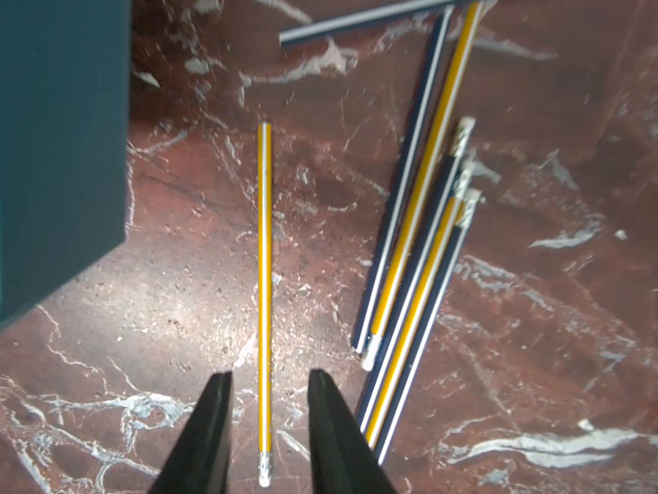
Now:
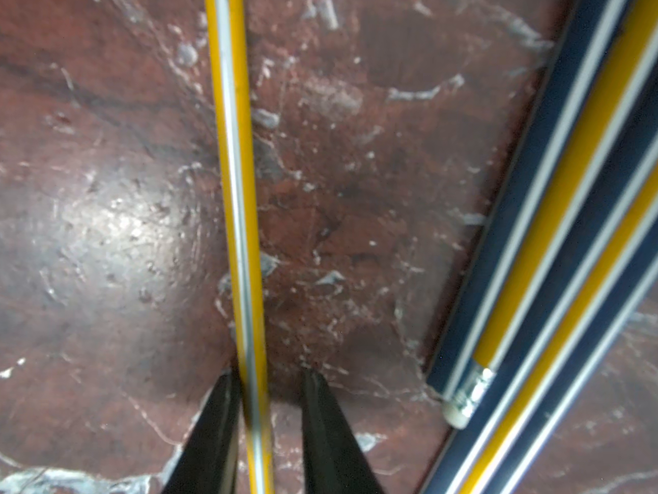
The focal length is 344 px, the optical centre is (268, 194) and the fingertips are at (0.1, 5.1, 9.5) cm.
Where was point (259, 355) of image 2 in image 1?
[270, 324]
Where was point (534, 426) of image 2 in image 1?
[404, 373]
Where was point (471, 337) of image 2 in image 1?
[366, 319]
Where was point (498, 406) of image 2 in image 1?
[385, 359]
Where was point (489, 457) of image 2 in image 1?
[385, 391]
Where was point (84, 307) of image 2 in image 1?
[190, 295]
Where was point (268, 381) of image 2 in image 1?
[272, 342]
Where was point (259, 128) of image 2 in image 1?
[276, 219]
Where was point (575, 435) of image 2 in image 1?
[434, 388]
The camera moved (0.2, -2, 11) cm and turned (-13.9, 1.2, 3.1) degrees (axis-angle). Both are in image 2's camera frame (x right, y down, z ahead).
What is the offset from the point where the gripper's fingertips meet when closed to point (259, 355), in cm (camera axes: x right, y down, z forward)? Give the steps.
In image 1: (270, 324)
Lens distortion: small
With the camera's turn undone = (270, 324) rotated by (13.9, -1.2, -3.1) degrees = (267, 235)
Parallax in y = 235 - 355 = -120 px
Pixels from centre = 235 - 194 = 41 px
Depth = (focal length * move down - pixels from centre * move ahead) / parallax = (344 * (-2) - 41 * 11) / (-120) = (-688 - 451) / (-120) = -1139 / (-120) = 9.5 cm
Right of the camera ~ -0.2 cm
Down from the camera ~ 4.2 cm
Offset = (right, down, depth) - fingertips = (-0.2, 4.2, 9.5) - (0.1, 5.1, 9.5) = (-0.3, -0.9, 0.0) cm
Would closing now pinch that exact spot? yes
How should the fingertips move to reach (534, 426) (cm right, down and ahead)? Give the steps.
In image 1: (404, 373)
Lens distortion: small
With the camera's turn undone = (404, 373) rotated by (13.9, -1.2, -3.1) degrees = (391, 270)
Parallax in y = 270 - 426 = -156 px
Pixels from centre = 270 - 194 = 76 px
Depth = (focal length * move down - pixels from centre * move ahead) / parallax = (344 * (-2) - 76 * 11) / (-156) = (-688 - 836) / (-156) = -1524 / (-156) = 9.8 cm
Right of the camera ~ 7.6 cm
Down from the camera ~ 6.1 cm
Offset = (right, down, depth) - fingertips = (7.6, 6.1, 9.8) - (0.1, 5.1, 9.5) = (7.5, 1.0, 0.3) cm
Would closing now pinch that exact spot? no
